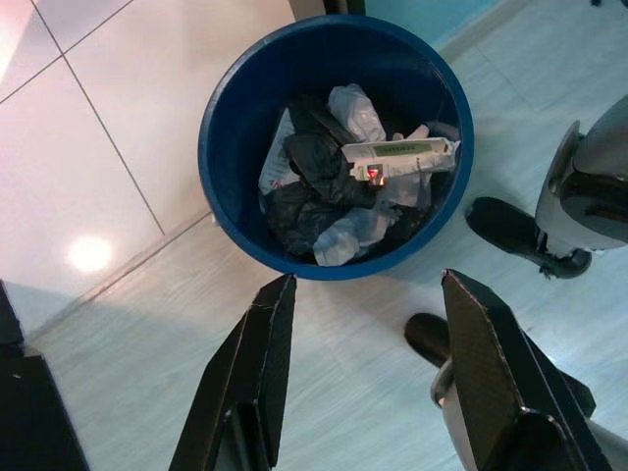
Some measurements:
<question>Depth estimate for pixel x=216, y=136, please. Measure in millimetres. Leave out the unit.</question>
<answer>505</answer>
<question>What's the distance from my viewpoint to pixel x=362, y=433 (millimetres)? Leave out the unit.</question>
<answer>611</answer>
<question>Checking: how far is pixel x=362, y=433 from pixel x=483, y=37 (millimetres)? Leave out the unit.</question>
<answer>679</answer>
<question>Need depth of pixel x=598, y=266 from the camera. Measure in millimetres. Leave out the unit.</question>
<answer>591</answer>
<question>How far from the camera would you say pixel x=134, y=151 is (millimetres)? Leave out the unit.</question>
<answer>807</answer>
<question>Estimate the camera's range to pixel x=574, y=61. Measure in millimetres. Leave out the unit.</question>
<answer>653</answer>
